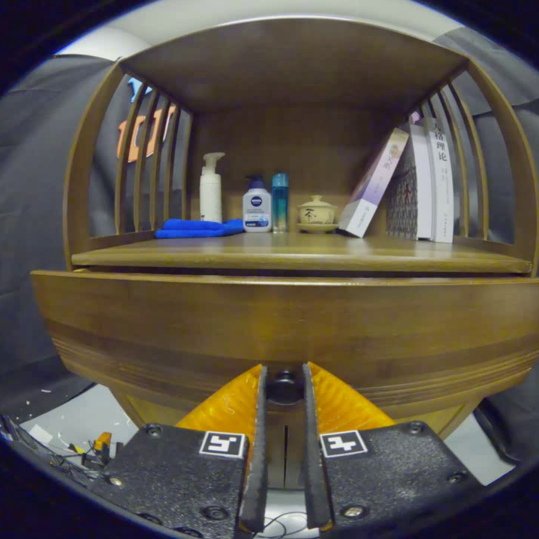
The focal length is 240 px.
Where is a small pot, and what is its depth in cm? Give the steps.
Pixel: (316, 212)
Edges: (298, 209), (336, 209)
Span in pixels = 336 - 298 = 38 px
True span ≈ 7.4 cm
Distance = focal length · true span / span in pixels = 240 · 7.4 / 38 = 46.7 cm
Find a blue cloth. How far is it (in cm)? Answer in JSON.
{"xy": [179, 229], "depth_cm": 39.8}
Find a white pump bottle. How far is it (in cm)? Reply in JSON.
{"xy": [209, 193], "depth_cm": 44.5}
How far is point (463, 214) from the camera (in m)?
0.297
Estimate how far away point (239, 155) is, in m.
0.495
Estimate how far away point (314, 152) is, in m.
0.481
